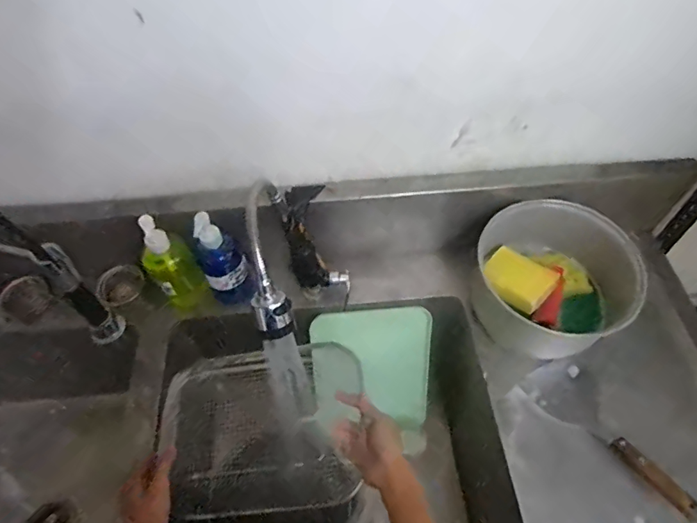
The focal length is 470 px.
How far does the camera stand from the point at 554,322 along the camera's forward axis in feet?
2.51

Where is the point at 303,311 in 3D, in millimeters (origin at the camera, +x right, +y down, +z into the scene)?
(-78, 88, 821)

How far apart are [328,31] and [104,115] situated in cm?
36.4

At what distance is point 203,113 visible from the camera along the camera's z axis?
79.1 centimetres

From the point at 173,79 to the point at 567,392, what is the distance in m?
0.80

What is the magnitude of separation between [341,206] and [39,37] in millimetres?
431

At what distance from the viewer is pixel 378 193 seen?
29.12 inches

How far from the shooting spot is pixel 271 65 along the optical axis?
0.79m

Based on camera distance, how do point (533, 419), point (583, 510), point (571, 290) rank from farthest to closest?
point (571, 290), point (533, 419), point (583, 510)

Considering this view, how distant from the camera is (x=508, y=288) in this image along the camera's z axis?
76.6 centimetres

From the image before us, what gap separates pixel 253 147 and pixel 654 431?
0.80 metres

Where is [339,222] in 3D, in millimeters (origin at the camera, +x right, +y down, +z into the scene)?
(-14, -64, 764)

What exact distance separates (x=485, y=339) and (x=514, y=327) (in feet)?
0.17

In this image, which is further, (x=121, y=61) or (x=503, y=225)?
(x=503, y=225)

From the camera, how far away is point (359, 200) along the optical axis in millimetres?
740

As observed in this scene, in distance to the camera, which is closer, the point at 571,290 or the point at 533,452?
the point at 533,452

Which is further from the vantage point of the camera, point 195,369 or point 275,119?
point 275,119

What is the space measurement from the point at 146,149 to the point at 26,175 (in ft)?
0.58

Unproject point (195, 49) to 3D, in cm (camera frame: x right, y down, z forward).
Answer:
(-22.4, -31.2, 68.6)

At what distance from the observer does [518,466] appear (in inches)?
26.05

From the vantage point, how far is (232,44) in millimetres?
716

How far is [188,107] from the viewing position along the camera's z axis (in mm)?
766

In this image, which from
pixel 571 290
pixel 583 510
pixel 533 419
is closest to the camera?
pixel 583 510
